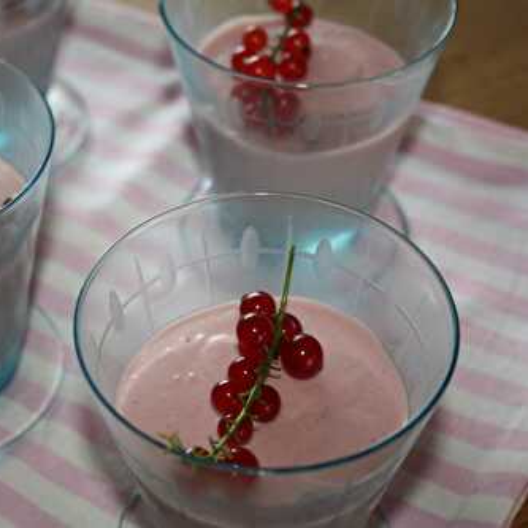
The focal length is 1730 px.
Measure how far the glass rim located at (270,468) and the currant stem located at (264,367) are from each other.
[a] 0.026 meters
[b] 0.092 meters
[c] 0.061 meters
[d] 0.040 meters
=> [d] 0.040 meters
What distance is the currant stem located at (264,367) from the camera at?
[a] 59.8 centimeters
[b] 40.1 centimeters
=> [b] 40.1 centimeters
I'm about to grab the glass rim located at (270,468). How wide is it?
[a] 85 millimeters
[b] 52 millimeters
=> [a] 85 millimeters
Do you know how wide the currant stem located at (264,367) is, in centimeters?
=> 0.2 centimeters
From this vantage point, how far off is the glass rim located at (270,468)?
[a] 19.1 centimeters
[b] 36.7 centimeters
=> [b] 36.7 centimeters
